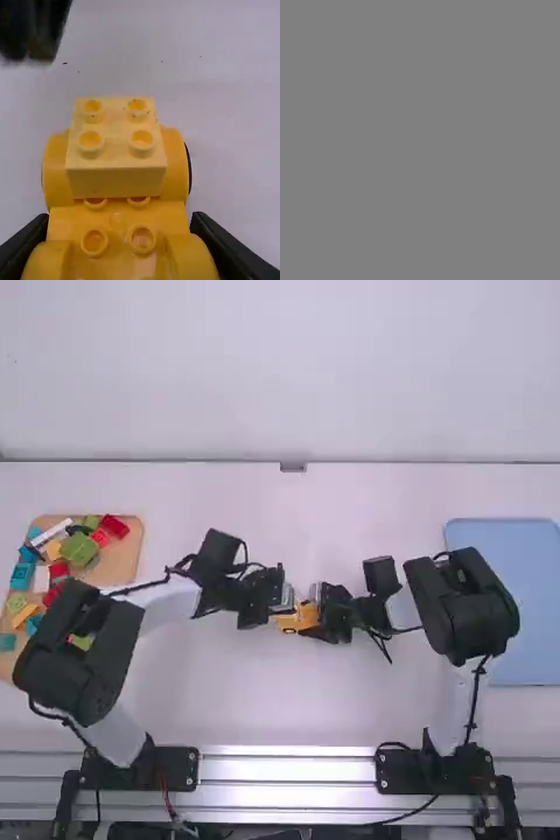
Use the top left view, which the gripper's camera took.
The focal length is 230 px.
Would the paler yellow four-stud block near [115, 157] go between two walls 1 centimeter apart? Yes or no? no
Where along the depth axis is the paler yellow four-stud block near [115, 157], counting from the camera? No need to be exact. The estimated depth of the paler yellow four-stud block near [115, 157] from the camera is 0.08 meters.
